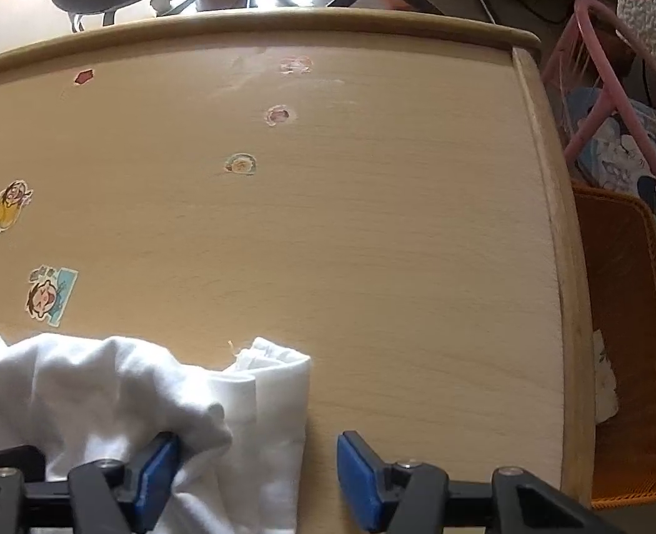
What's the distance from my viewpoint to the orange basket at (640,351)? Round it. 51 centimetres.
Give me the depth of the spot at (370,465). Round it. 10 centimetres.
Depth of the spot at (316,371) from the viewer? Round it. 17 centimetres.
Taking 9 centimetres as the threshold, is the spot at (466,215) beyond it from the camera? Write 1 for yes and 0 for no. 1
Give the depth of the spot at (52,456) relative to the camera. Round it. 13 centimetres.
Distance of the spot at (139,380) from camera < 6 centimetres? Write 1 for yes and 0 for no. 0
